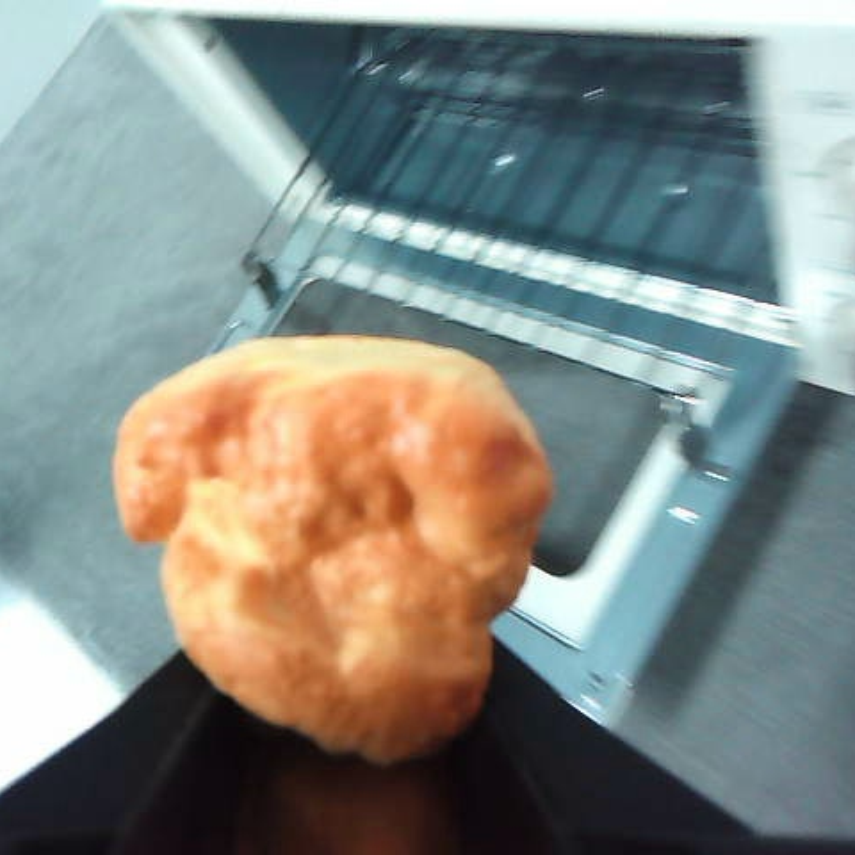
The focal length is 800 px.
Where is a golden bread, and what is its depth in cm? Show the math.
Pixel: (333, 535)
Edge pixels: (115, 467), (519, 588)
Apparent span = sqrt((519 - 115)**2 + (588 - 467)**2) = 422 px
Physical span ~ 4.6 cm
Depth = focal length * physical span / apparent span = 800 * 4.6 / 422 = 8.7 cm
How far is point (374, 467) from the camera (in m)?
0.081
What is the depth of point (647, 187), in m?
0.402
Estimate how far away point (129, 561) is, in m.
0.481
